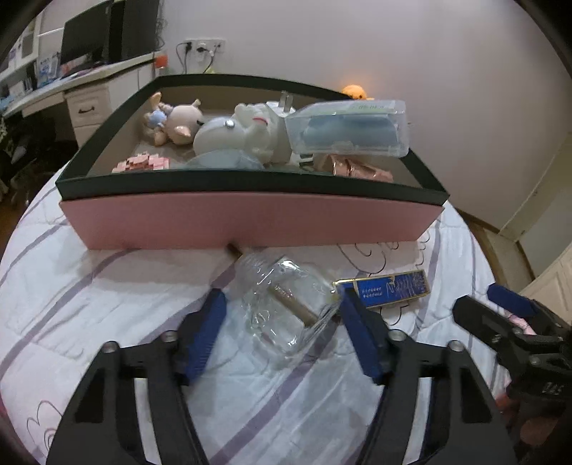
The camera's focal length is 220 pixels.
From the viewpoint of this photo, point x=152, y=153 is eighteen centimetres away.
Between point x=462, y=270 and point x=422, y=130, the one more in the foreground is point x=462, y=270.
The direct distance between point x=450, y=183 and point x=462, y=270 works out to one hundred eighty-seven centimetres.
